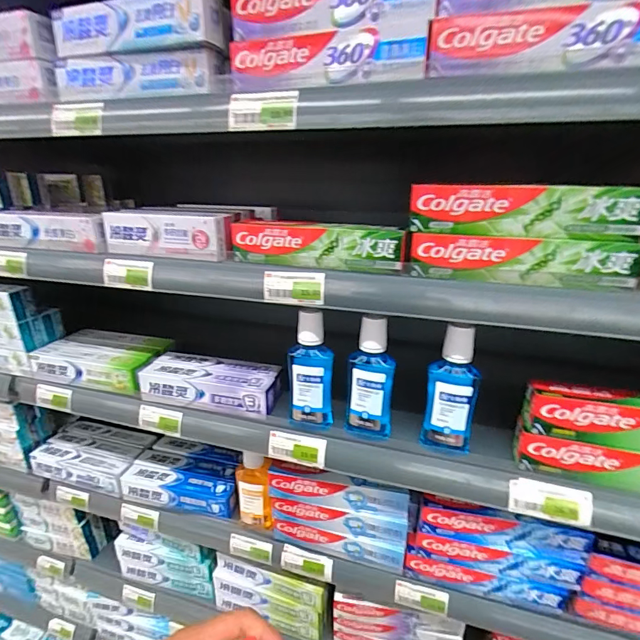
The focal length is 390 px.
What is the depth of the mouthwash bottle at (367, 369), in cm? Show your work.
Edges: (375, 316), (366, 435)
Physical span: about 16.9 cm
Apparent span = sqrt((375 - 366)^2 + (435 - 316)^2) = 119 px
Distance from the camera = focal length * physical span / apparent span = 390 * 16.9 / 119 = 55.4 cm
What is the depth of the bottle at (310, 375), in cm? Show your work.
Edges: (310, 309), (310, 424)
Physical span: about 16.8 cm
Apparent span = 424 - 309 = 115 px
Distance from the camera = focal length * physical span / apparent span = 390 * 16.8 / 115 = 57.0 cm
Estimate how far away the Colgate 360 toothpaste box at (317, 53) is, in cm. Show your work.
Edges: (229, 64), (427, 49)
Physical span: about 21.9 cm
Apparent span = sqrt((427 - 229)^2 + (64 - 49)^2) = 199 px
Distance from the camera = focal length * physical span / apparent span = 390 * 21.9 / 199 = 42.9 cm
